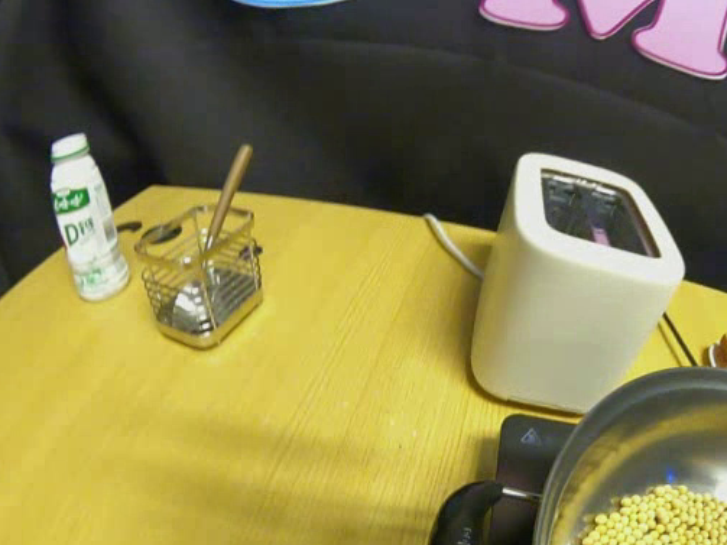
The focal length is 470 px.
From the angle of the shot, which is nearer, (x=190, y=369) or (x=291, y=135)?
(x=190, y=369)

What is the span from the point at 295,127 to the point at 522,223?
19.82 inches

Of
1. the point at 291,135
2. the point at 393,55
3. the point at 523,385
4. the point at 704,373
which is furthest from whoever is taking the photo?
the point at 291,135

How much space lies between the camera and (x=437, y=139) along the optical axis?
669mm

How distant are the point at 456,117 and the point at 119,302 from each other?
51.6 centimetres

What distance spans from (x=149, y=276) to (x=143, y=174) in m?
0.478

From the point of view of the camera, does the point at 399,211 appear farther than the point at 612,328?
Yes

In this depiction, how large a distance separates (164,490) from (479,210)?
0.616m

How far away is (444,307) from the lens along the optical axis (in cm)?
47.6

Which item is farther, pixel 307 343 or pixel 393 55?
pixel 393 55

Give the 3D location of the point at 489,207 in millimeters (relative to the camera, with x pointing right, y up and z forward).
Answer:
(191, 121, 714)

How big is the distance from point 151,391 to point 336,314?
19.7cm

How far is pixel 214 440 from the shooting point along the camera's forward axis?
1.076 ft

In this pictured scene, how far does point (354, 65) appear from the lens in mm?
624

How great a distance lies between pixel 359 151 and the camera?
706mm

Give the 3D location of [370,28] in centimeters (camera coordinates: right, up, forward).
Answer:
(-1.6, 40.2, 58.4)

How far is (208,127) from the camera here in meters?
0.711

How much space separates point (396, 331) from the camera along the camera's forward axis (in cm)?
44.1

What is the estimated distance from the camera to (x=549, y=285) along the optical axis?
0.288 m

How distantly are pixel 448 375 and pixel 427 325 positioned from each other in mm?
71

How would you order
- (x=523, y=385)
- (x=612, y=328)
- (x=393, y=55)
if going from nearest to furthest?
1. (x=612, y=328)
2. (x=523, y=385)
3. (x=393, y=55)

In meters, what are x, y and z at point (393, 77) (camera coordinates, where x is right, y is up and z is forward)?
(0.026, 0.325, 0.626)

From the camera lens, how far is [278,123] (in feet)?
2.296
